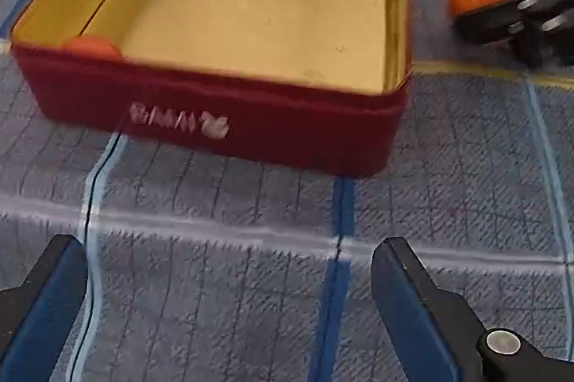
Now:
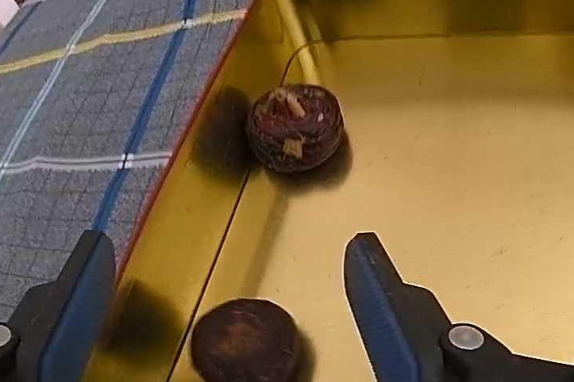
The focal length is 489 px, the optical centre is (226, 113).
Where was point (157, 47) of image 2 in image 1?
out of view
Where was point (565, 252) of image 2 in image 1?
out of view
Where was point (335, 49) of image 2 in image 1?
out of view
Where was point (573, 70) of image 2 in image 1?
out of view
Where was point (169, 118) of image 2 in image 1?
out of view
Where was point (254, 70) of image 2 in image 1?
out of view
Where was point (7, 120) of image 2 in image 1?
out of view
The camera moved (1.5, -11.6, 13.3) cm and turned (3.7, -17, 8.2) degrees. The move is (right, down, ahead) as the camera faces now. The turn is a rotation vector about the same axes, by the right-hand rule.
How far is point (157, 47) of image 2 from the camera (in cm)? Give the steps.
In image 1: out of view, so can't triangulate
Estimated depth ~ 31.2 cm
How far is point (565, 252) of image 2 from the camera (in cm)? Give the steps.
In image 1: out of view, so can't triangulate
Estimated depth ~ 13.1 cm
